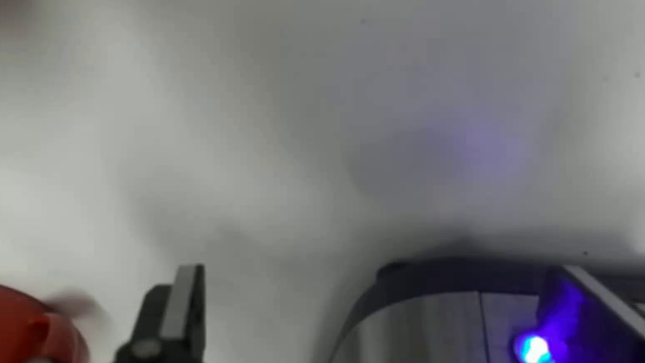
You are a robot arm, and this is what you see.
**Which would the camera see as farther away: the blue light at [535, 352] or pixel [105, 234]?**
The more distant is pixel [105, 234].

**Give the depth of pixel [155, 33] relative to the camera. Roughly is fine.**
Approximately 15 centimeters.

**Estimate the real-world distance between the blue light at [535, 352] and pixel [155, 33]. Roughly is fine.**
I get 12 centimeters.

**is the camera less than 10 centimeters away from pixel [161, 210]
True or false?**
False.

